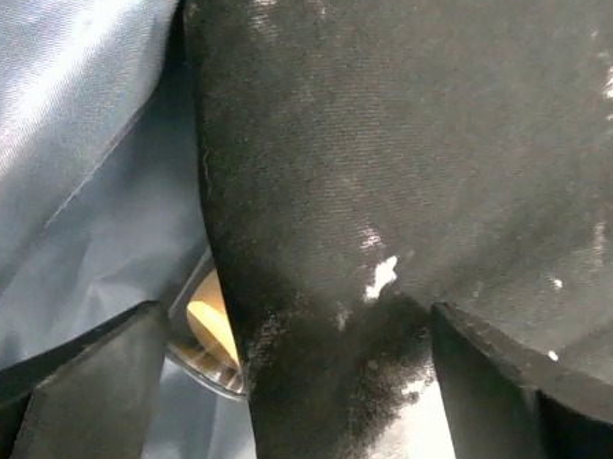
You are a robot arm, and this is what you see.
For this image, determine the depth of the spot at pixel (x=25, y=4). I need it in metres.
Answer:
0.127
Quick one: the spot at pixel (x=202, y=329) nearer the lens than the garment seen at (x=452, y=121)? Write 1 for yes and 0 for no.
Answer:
0
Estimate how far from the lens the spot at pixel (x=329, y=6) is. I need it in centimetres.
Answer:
14.2
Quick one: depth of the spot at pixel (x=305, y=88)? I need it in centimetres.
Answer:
14.0
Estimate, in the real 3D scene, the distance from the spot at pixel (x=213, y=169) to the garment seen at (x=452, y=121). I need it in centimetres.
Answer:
6.8
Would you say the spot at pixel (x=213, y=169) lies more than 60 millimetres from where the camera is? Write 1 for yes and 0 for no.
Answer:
1
